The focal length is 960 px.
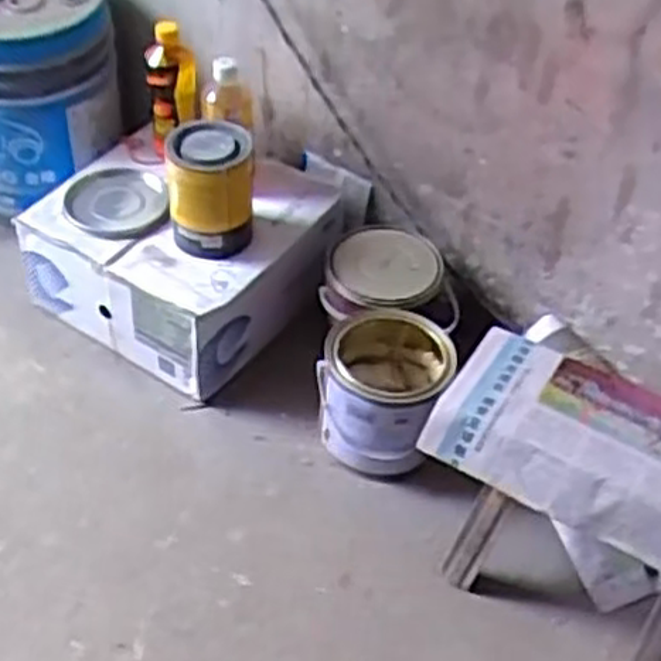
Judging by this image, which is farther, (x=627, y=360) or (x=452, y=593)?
(x=627, y=360)

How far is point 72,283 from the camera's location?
4.135 ft

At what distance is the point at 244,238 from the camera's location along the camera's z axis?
4.011 ft

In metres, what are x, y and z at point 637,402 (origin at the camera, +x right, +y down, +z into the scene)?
(0.319, 0.076, 1.014)

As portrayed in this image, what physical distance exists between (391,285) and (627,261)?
0.294 m

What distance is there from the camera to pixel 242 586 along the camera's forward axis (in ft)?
3.537

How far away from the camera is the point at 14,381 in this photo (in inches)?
50.26

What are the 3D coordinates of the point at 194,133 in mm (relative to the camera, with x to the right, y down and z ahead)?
(-163, -234, 1150)

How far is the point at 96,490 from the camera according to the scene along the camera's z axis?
1165 mm

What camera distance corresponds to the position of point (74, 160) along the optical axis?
4.639ft

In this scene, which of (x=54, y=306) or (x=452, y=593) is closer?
(x=452, y=593)

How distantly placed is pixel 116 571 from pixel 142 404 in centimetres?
24.9

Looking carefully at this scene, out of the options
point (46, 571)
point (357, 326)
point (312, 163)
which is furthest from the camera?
point (312, 163)

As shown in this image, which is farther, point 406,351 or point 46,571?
point 406,351

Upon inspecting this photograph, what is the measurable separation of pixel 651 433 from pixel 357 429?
1.106 feet

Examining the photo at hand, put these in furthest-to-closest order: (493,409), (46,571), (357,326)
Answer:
1. (357,326)
2. (46,571)
3. (493,409)

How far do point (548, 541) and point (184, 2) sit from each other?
0.884 m

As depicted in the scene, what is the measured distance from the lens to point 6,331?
1.356 m

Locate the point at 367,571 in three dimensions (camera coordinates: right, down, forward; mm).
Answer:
(43, 282, 1111)

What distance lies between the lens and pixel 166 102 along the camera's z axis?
1279 millimetres

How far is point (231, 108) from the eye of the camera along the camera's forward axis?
1240 mm

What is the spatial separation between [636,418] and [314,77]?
0.581 metres

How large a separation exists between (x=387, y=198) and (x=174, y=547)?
0.540 metres
